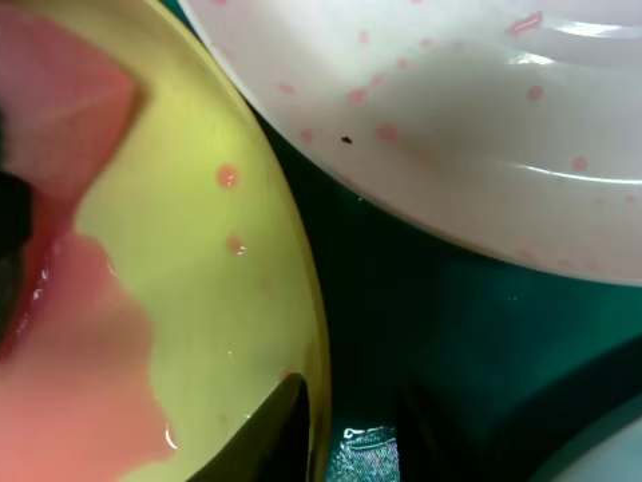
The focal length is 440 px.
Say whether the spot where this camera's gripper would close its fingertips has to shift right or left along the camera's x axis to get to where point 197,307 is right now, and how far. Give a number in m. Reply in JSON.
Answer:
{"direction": "left", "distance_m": 0.036}

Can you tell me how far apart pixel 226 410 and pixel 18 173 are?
0.235ft

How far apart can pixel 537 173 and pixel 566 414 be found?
0.05 meters

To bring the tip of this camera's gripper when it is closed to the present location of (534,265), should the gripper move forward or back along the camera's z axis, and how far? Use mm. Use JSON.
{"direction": "back", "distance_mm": 24}

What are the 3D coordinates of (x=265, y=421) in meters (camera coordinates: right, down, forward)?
(-0.009, 0.029, 0.072)

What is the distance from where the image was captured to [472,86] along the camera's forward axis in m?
0.08

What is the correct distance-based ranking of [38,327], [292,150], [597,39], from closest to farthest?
1. [597,39]
2. [292,150]
3. [38,327]

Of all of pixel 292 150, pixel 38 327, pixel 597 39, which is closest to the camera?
pixel 597 39

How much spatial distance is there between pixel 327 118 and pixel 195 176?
4.0 centimetres

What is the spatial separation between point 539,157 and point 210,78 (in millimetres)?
72

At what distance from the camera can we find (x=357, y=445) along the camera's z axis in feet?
0.34

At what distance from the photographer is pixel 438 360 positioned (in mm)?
97

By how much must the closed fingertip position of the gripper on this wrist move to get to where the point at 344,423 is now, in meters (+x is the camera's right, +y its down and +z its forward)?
(-0.001, 0.010, 0.010)

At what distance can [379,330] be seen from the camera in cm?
10.0

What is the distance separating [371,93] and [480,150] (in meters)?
0.03

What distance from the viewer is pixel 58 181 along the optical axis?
110mm

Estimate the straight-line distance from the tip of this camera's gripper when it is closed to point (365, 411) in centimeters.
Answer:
1.1

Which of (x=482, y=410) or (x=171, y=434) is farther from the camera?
(x=171, y=434)

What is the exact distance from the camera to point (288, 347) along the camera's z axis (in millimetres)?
103

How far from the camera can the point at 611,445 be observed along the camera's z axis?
3.31 inches

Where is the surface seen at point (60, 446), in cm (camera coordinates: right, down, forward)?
(-7.2, 5.7, 12.4)

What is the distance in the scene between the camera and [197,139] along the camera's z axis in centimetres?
10.4

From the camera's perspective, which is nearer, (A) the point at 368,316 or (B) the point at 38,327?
(A) the point at 368,316

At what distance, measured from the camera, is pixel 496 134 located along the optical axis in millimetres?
83

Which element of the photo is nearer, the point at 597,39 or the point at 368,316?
the point at 597,39

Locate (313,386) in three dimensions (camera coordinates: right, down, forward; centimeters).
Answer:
(-0.2, 3.4, 10.2)

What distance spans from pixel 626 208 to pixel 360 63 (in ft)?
0.19
